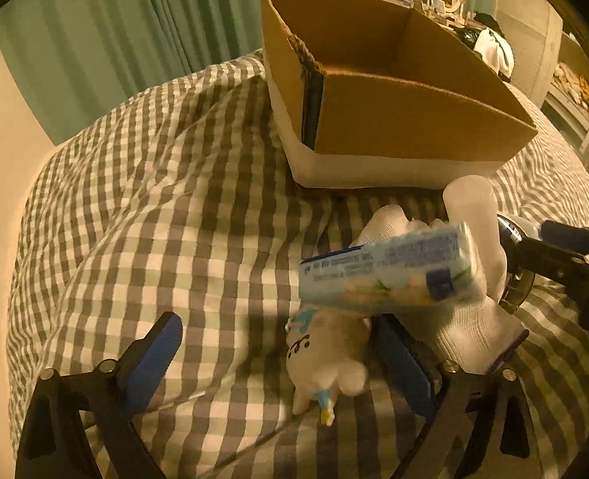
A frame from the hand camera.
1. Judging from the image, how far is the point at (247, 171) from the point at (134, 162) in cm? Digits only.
14.7
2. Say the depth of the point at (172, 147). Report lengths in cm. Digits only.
19.3
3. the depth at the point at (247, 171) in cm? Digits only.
17.0
